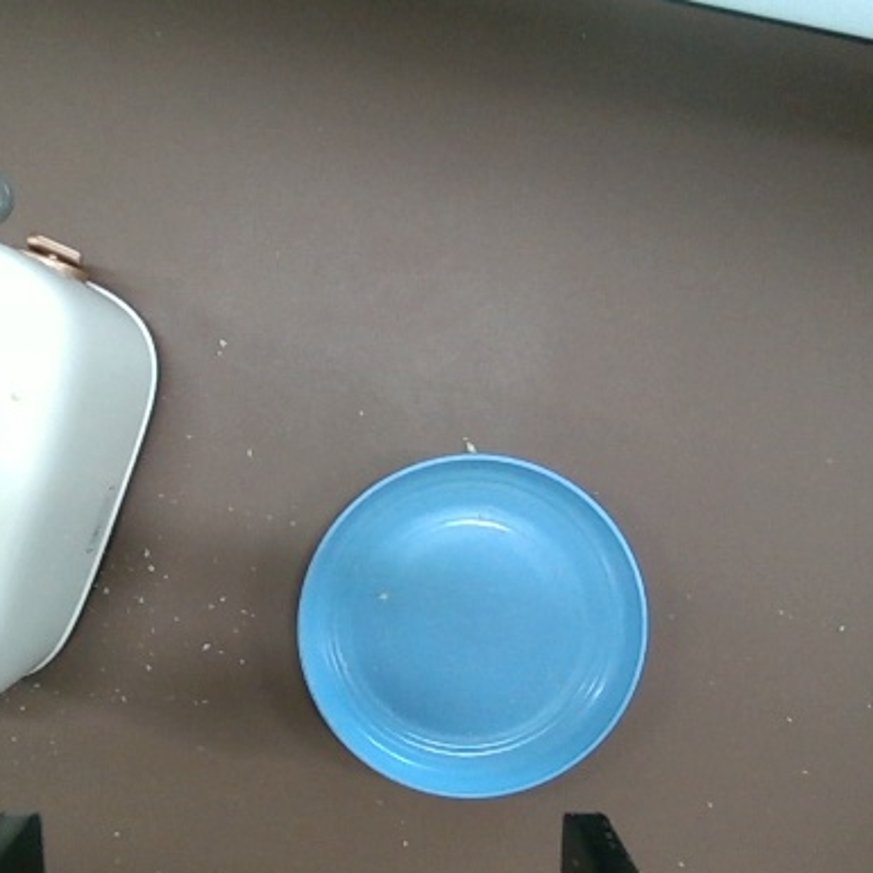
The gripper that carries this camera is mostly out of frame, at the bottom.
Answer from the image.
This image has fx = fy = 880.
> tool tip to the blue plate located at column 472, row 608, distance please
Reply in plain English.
From the fingertips, the distance to the blue plate comes to 35.8 cm.
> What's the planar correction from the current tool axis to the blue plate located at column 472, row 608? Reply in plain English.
The sideways and vertical offset from the gripper's axis to the blue plate located at column 472, row 608 is 7.5 cm to the right and 3.2 cm down.
